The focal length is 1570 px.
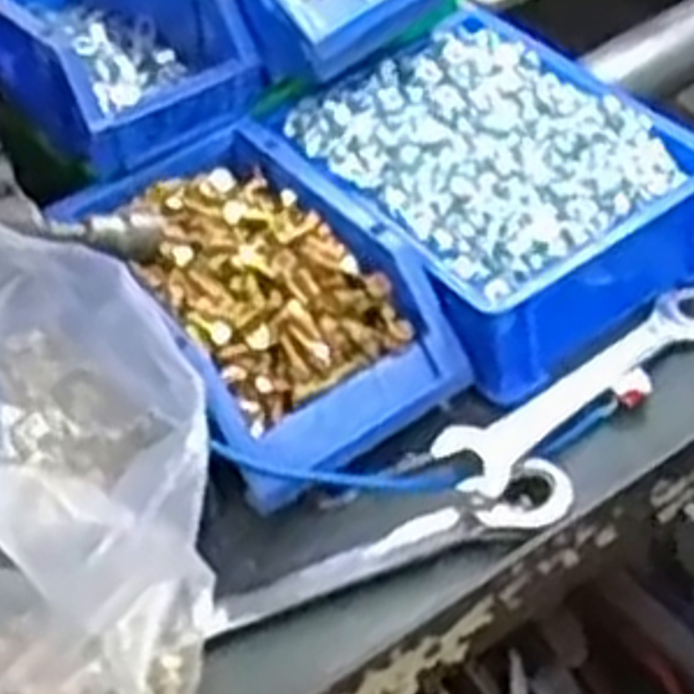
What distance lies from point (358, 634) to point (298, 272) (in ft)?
0.518

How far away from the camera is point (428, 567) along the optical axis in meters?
0.652

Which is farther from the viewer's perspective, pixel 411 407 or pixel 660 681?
pixel 660 681

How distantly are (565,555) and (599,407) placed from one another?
7.4cm

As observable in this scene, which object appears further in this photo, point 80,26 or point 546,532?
point 80,26

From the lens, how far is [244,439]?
65.4 centimetres

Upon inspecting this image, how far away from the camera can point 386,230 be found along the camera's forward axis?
0.696 metres

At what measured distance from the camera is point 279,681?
2.094 feet

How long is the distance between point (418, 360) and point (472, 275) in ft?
0.146

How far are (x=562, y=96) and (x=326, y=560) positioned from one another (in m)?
0.260

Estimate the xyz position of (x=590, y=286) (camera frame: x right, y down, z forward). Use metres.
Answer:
(0.114, -0.028, 0.730)

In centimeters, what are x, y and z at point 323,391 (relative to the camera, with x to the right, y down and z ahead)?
(-1.0, 1.9, 68.6)

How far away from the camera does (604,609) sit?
103.5 centimetres

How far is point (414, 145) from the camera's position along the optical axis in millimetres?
751

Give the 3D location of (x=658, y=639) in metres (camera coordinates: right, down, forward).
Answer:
(0.194, 0.181, 1.001)

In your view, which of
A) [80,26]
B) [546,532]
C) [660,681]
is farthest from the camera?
[660,681]

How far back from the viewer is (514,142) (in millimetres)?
740

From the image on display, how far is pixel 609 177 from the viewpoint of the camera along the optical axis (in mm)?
713

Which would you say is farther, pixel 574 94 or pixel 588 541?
pixel 574 94

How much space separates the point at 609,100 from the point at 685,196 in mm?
70

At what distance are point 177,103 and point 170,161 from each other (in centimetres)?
3.1

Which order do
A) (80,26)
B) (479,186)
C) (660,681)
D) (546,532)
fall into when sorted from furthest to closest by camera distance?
(660,681) → (80,26) → (479,186) → (546,532)

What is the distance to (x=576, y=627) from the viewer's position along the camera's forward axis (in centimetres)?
104.9
